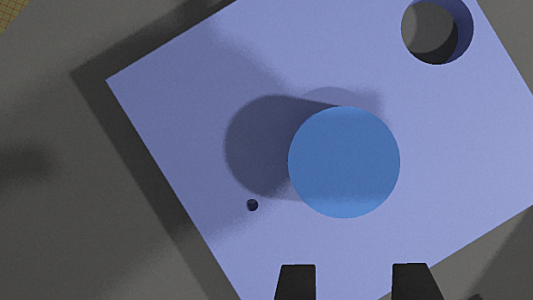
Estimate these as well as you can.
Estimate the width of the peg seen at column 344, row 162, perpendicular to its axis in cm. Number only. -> 5
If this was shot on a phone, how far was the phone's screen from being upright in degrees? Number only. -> 84
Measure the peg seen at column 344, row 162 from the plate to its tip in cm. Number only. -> 3
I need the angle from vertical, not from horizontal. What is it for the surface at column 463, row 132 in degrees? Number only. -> 90
